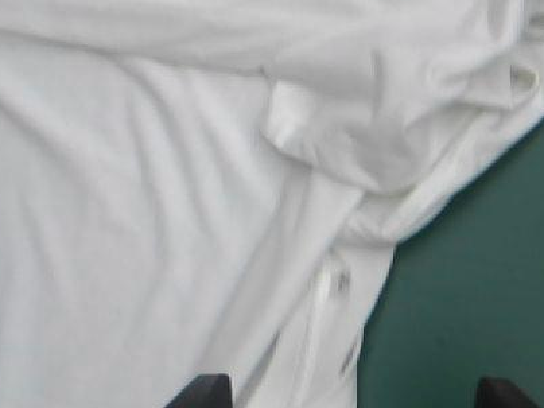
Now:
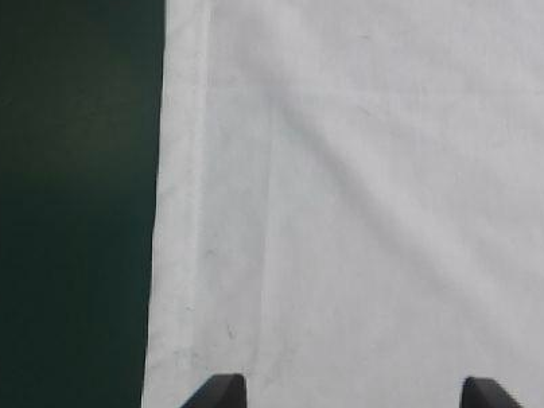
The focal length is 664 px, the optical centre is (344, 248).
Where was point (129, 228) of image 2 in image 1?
out of view
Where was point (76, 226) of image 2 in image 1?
out of view
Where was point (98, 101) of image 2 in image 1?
out of view
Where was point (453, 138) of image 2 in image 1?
[101, 346]
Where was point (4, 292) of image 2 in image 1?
out of view
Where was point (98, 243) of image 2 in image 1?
out of view
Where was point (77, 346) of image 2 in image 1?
out of view
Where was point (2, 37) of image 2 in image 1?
out of view
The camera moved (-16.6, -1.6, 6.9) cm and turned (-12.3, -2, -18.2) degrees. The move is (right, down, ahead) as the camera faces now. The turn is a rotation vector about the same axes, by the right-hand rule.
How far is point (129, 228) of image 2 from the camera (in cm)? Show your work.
In image 1: out of view, so can't triangulate
Estimated depth ≈ 31.7 cm
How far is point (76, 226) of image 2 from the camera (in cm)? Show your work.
In image 1: out of view, so can't triangulate
Estimated depth ≈ 32.0 cm
